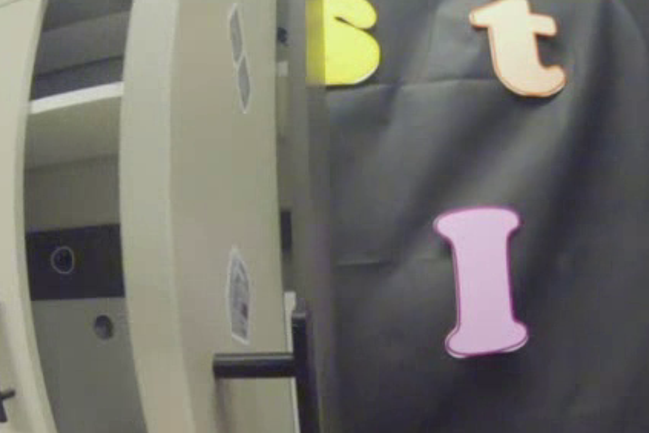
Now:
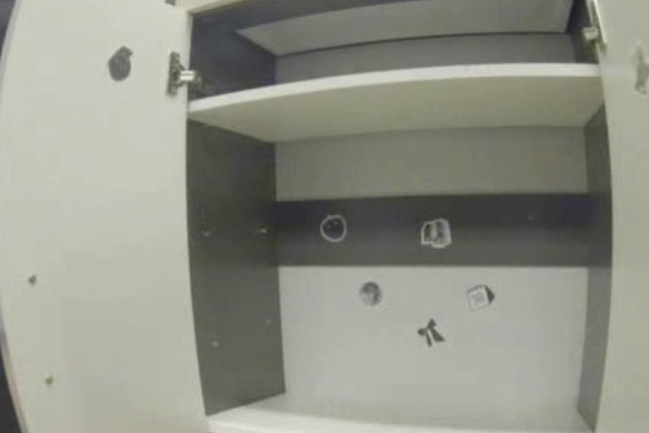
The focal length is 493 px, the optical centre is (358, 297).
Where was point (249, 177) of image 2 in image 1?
out of view
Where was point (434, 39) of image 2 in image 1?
hidden
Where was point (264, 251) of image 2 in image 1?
hidden
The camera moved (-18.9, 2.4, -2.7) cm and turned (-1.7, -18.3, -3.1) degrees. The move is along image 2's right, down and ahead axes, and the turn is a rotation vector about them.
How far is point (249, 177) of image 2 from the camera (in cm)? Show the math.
Match in image 1: out of view, so can't triangulate
Depth ≈ 73.7 cm
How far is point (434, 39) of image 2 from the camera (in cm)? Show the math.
Match in image 1: hidden, so can't triangulate
Depth ≈ 68.1 cm
